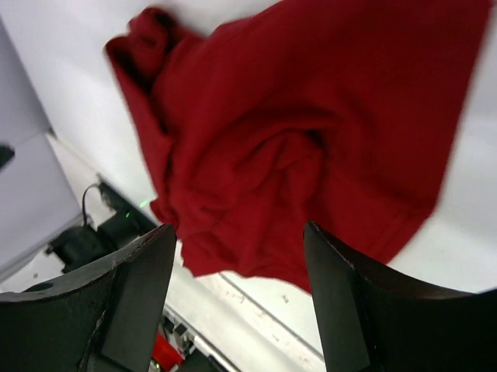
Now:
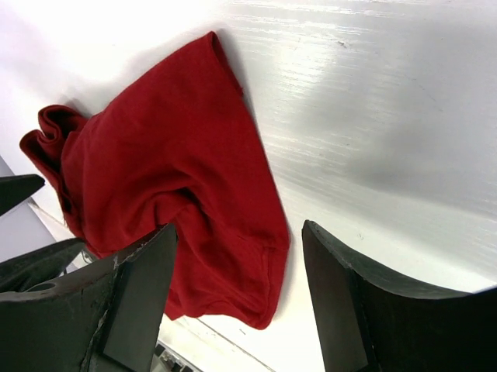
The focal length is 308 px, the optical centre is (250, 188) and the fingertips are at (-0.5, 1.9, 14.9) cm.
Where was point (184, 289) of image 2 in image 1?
[255, 246]
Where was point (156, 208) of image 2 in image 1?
[277, 148]
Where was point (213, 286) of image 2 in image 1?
[285, 248]
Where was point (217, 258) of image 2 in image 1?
[315, 217]
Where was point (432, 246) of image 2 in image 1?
out of view
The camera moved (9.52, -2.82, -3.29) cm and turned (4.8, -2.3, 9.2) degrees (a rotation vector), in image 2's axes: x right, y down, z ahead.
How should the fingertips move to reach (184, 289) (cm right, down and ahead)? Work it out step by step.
Same point in image 1: (255, 246)
Lens distortion: small
With the camera's turn undone = (255, 246) rotated by (-4.8, 2.3, -9.2) degrees = (279, 271)
Shift in x = 279 − 184 = 95 px
Pixels from centre = 279 − 250 = 29 px
Depth = (focal length × move right − pixels from centre × move ahead) / shift = (308 × 9.52 − 29 × (-3.29)) / 95 = (2932.16 − (-95.41)) / 95 = 3027.57 / 95 = 31.9 cm
Right of the camera = (x − centre x) × depth / focal length = (184 − 250) × 31.9 / 308 = -6.8 cm
Down from the camera = (y − centre y) × depth / focal length = (289 − 188) × 31.9 / 308 = 10.5 cm
From the fingertips = (right, down, depth) − fingertips = (-6.8, 10.5, 31.9) − (-0.5, 1.9, 14.9) = (-6.3, 8.6, 17.0) cm
Would the fingertips close on that exact spot? no
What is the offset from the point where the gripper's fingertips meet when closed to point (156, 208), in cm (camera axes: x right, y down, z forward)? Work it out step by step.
Same point in image 1: (277, 148)
Lens distortion: small
With the camera's turn undone = (277, 148) rotated by (-4.8, 2.3, -9.2) degrees = (285, 169)
Shift in x = 285 − 156 = 129 px
Pixels from centre = 285 − 250 = 35 px
Depth = (focal length × move right − pixels from centre × move ahead) / shift = (308 × 9.52 − 35 × (-3.29)) / 129 = (2932.16 − (-115.15)) / 129 = 3047.31 / 129 = 23.6 cm
Right of the camera = (x − centre x) × depth / focal length = (156 − 250) × 23.6 / 308 = -7.2 cm
Down from the camera = (y − centre y) × depth / focal length = (208 − 188) × 23.6 / 308 = 1.5 cm
From the fingertips = (right, down, depth) − fingertips = (-7.2, 1.5, 23.6) − (-0.5, 1.9, 14.9) = (-6.7, -0.4, 8.7) cm
Would the fingertips close on that exact spot? no
